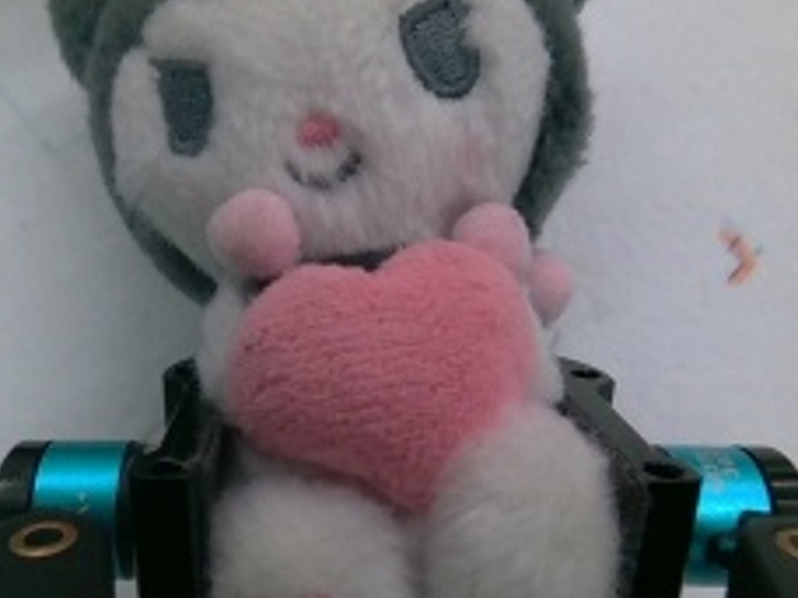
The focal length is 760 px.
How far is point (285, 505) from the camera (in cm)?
7.5
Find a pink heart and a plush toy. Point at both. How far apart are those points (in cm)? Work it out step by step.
Pink heart: pixel (383, 361), depth ~ 7.1 cm
Plush toy: pixel (341, 103), depth ~ 7.9 cm
Difference in the image plane ~ 2.7 cm
Depth difference = 7.9 - 7.1 = 0.8 cm
Straight-line distance = sqrt(difference in the image plane**2 + depth difference**2) = sqrt(2.7**2 + 0.8**2) = 2.8 cm
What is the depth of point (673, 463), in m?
0.077
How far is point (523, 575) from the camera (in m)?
0.069
